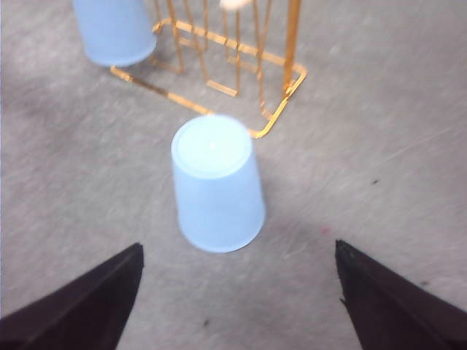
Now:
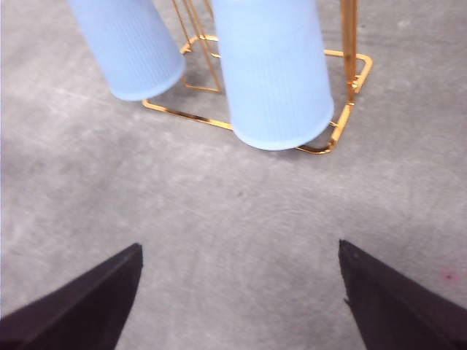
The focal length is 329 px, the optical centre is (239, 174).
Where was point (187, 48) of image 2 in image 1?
[158, 28]
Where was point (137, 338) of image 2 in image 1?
[90, 256]
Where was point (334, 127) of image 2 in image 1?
[268, 119]
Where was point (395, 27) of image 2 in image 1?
[327, 52]
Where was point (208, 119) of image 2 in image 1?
[169, 93]
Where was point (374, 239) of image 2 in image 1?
[282, 202]
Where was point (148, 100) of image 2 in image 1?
[116, 67]
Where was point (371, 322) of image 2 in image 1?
on the gripper
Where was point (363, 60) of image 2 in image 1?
[299, 72]
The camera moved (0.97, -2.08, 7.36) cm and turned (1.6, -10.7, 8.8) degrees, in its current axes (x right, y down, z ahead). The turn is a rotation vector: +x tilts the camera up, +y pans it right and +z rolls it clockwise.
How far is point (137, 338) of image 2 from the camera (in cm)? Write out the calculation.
Match in image 1: (90, 256)
Lens distortion: small
Corrected for the turn = (90, 256) rotated by (-1.6, 10.7, -8.8) degrees = (172, 277)
Parallax in y = 277 - 338 = -61 px
Pixels from centre = 277 - 174 = 103 px
Depth = (focal length * move down - pixels from centre * move ahead) / parallax = (329 * (-2.08) - 103 * 7.36) / (-61) = (-684.32 - 758.08) / (-61) = -1442.4 / (-61) = 23.6 cm
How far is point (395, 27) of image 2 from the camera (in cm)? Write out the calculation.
Match in image 1: (327, 52)
Lens distortion: small
Corrected for the turn = (327, 52) rotated by (-1.6, 10.7, -8.8) degrees = (375, 37)
Parallax in x = 375 - 395 = -20 px
Pixels from centre = 375 - 239 = 136 px
Depth = (focal length * move right - pixels from centre * move ahead) / parallax = (329 * 0.97 - 136 * 7.36) / (-20) = (319.13 - 1000.96) / (-20) = -681.83 / (-20) = 34.1 cm
